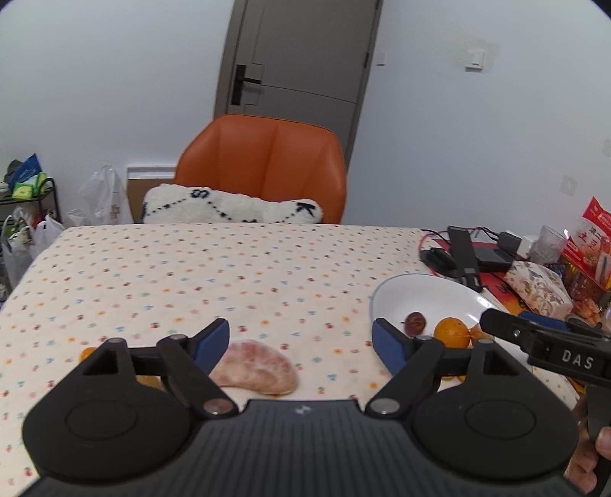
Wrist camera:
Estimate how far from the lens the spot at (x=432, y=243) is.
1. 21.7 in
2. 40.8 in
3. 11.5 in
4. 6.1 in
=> 1
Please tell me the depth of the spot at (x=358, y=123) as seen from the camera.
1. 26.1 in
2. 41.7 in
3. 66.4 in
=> 3
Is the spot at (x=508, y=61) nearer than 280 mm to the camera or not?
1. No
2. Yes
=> 1
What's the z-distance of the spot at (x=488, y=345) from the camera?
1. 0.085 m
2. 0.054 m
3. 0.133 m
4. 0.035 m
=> 1
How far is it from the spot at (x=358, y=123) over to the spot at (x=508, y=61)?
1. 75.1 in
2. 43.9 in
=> 2
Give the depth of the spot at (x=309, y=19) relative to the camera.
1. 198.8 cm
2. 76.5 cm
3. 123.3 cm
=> 3
